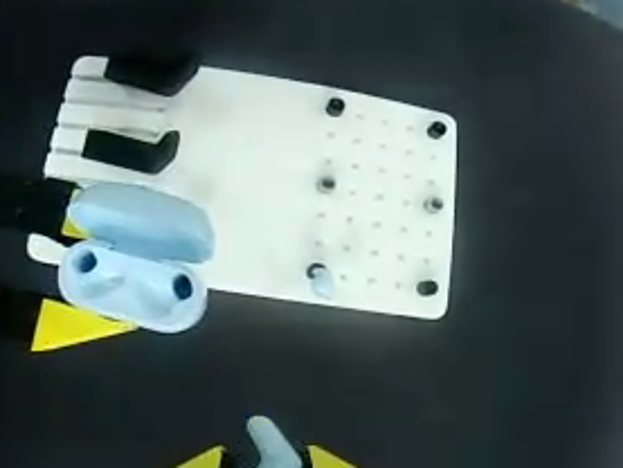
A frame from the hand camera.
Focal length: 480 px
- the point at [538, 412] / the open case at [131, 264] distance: 13 in
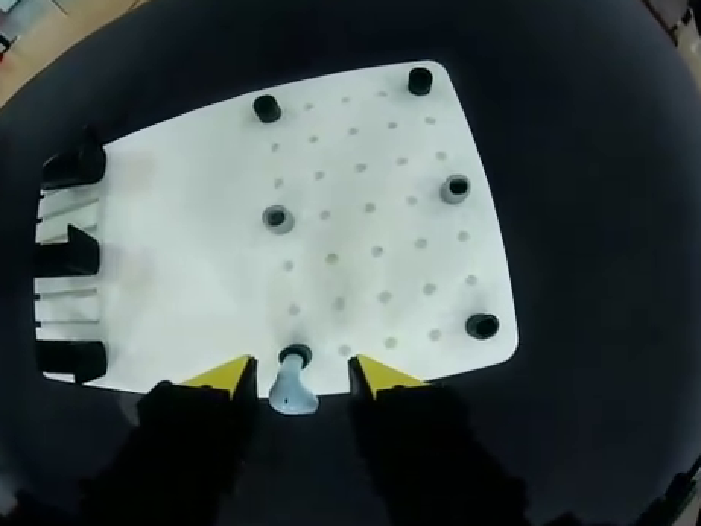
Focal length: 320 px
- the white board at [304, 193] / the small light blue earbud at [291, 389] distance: 3 in
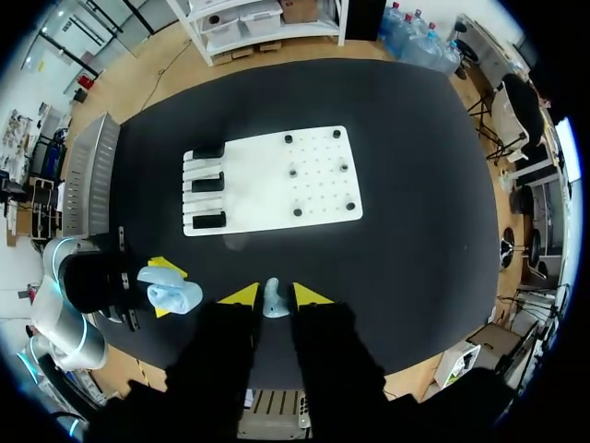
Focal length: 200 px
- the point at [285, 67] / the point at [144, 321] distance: 25 in
